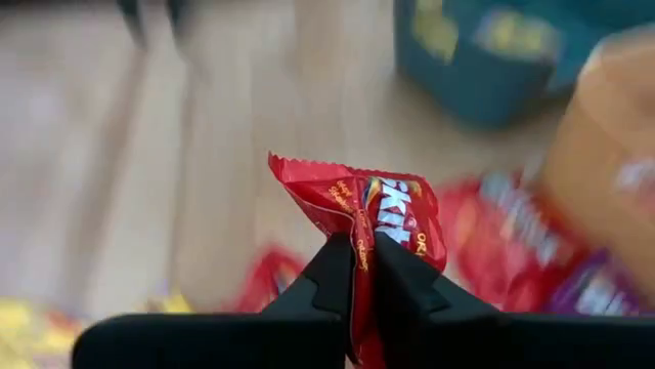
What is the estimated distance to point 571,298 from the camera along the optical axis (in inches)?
6.10

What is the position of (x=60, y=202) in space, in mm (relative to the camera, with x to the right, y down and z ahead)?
(-170, 10, 209)

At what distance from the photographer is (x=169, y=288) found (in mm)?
177

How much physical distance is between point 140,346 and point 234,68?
27.6 cm

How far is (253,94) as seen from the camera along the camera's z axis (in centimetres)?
26.1

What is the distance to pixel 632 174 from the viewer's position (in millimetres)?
148

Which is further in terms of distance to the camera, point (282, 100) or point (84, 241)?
point (282, 100)

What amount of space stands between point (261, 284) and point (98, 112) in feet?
0.652

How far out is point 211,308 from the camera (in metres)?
0.171

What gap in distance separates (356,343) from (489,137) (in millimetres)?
195

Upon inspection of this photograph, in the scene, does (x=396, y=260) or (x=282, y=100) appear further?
(x=282, y=100)

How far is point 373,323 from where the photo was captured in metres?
0.087

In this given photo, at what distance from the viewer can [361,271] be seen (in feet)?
0.285

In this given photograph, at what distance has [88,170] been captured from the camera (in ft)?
0.730

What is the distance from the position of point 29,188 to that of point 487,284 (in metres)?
0.284

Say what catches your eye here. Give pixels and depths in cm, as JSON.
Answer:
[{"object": "orange bin", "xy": [614, 133], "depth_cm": 15.0}]

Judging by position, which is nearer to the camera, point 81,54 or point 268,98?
point 268,98

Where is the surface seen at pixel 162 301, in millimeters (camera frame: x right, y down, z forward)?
(-86, 59, 169)
